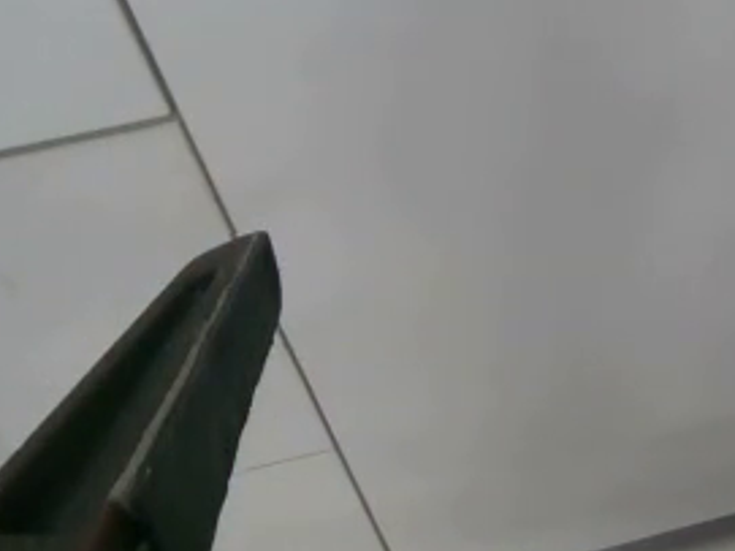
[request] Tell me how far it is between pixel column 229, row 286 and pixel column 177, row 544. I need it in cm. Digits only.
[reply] 3.4
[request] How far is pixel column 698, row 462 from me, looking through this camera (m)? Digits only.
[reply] 0.548
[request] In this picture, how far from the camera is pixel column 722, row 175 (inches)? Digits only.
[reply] 13.8
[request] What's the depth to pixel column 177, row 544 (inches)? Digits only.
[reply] 3.7
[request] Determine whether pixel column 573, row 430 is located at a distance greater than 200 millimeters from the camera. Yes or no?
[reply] Yes
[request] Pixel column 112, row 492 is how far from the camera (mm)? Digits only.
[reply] 86
